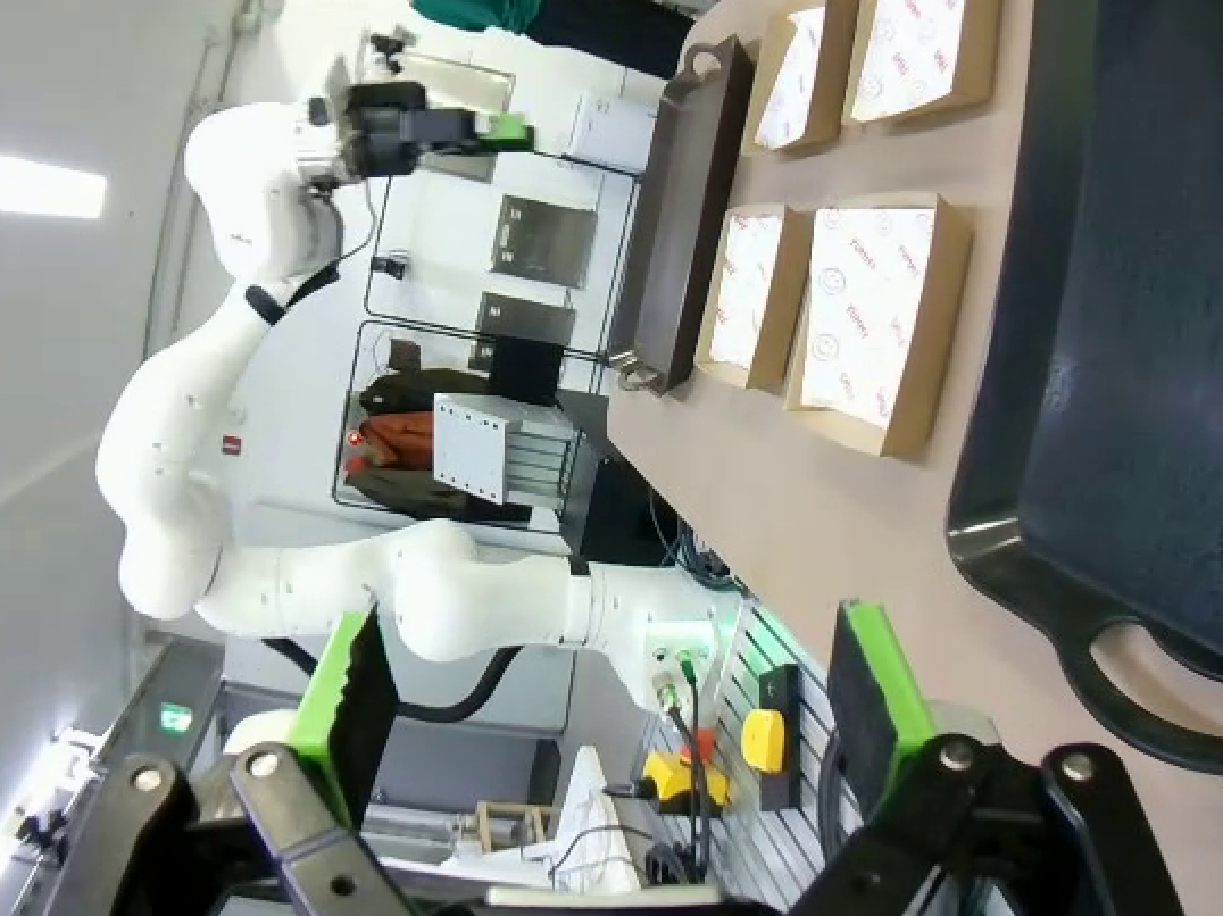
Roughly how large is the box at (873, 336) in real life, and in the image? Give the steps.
True size ≈ 15.2 cm
Opposite edges: (855, 449), (898, 193)
Apparent size = √((898 - 855)² + (449 - 193)²) = 260 px
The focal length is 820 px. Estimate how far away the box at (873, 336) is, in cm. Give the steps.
Distance from the camera = focal length × true size / apparent size = 820 × 15.2 / 260 = 47.9 cm
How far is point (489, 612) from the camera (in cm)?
92.8
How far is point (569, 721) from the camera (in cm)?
433.8
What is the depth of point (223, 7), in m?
3.820
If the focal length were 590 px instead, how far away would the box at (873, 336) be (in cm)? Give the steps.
Distance from the camera = focal length × true size / apparent size = 590 × 15.2 / 260 = 34.5 cm
